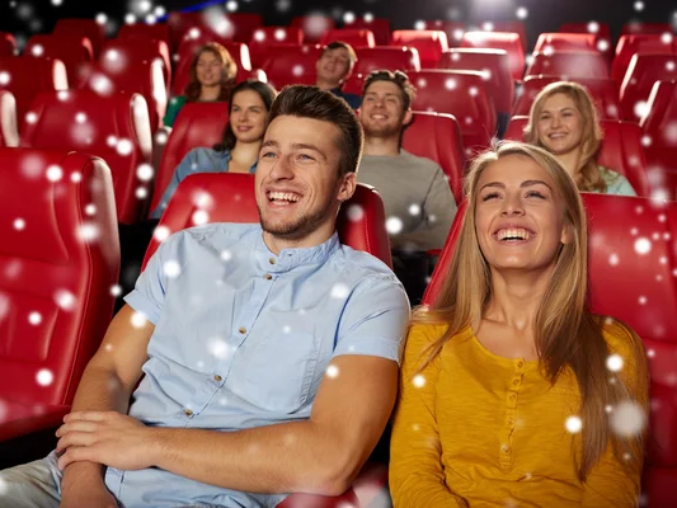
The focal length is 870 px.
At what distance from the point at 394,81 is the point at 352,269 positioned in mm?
1904

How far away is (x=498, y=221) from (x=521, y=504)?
46cm

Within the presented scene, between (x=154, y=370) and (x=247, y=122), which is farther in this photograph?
(x=247, y=122)

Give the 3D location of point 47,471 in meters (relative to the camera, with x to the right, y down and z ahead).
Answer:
(-0.48, 0.36, 1.44)

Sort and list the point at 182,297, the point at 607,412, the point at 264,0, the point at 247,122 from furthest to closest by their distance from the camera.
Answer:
1. the point at 264,0
2. the point at 247,122
3. the point at 182,297
4. the point at 607,412

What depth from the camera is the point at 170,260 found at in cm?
161

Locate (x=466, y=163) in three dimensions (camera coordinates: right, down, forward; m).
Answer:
(0.46, -0.32, 3.09)

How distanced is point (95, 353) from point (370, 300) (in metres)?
0.53

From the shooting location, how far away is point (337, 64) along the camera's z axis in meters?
4.99

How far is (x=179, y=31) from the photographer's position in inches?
340

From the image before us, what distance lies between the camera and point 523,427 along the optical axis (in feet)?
4.39

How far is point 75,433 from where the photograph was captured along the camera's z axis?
140 centimetres

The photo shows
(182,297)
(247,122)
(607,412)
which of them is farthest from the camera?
(247,122)

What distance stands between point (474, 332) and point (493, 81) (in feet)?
13.7

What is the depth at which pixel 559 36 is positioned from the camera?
25.5 feet

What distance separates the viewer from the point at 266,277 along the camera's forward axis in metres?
1.55

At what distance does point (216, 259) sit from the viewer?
5.23 feet

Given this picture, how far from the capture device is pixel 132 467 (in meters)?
1.35

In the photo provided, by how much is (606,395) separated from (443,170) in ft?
6.06

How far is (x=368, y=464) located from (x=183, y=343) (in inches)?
15.3

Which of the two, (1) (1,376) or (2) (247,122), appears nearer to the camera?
(1) (1,376)

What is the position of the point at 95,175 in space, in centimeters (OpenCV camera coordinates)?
(-46, -15, 164)
